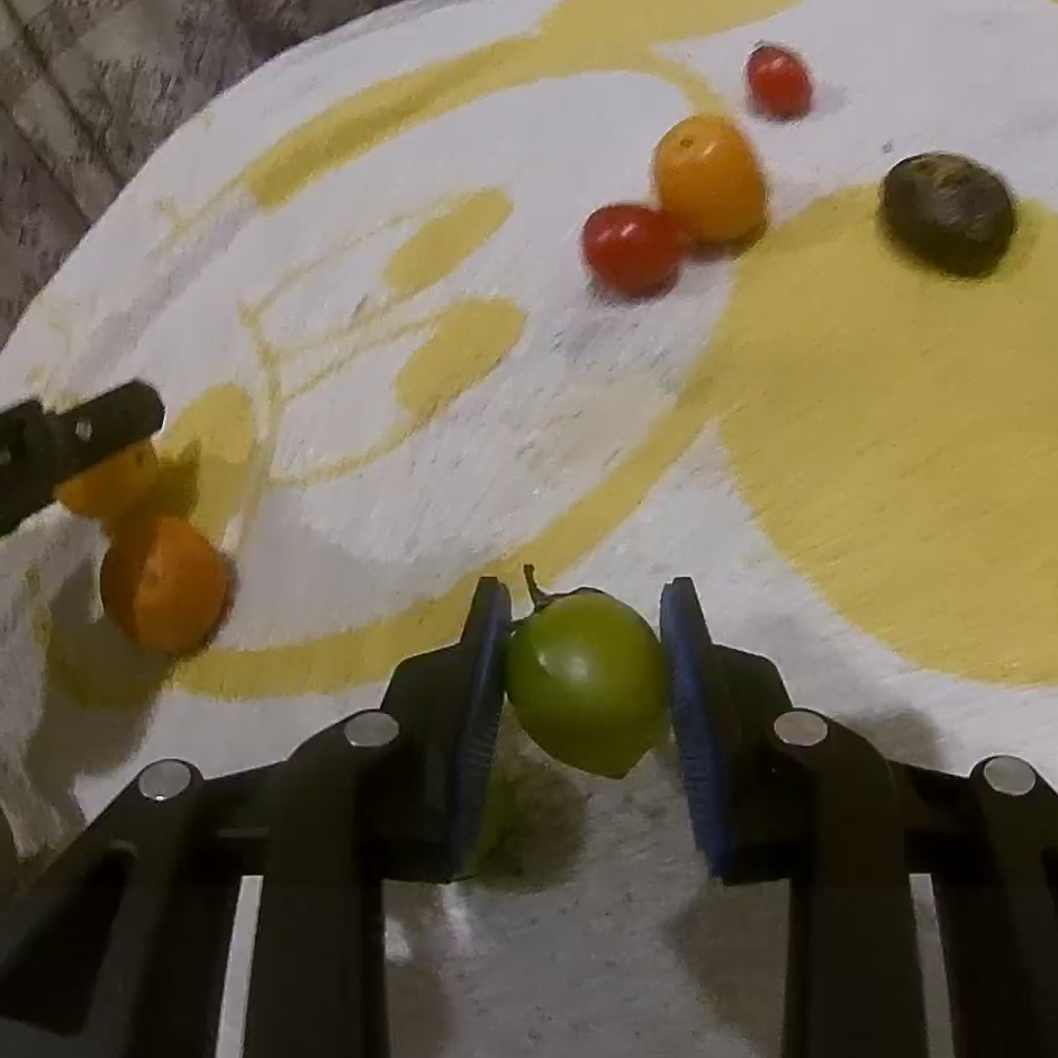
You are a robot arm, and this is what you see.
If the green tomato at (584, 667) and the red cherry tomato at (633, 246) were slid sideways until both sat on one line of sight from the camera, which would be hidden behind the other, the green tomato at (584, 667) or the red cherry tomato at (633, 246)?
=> the red cherry tomato
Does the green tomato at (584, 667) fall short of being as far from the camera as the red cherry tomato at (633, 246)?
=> yes
